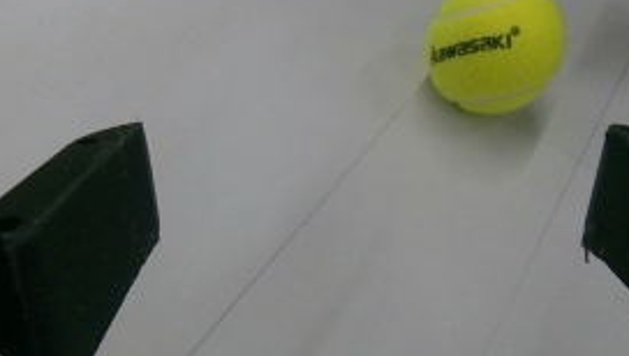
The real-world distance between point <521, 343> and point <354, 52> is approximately 0.18 m.
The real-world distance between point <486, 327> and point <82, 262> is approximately 0.17 m.
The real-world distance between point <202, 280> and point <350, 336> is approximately 0.06 m.
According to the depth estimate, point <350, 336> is 0.19 m from the camera.
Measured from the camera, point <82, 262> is 0.08 m away.
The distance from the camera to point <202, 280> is 0.20 m.
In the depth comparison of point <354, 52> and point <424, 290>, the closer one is point <424, 290>.
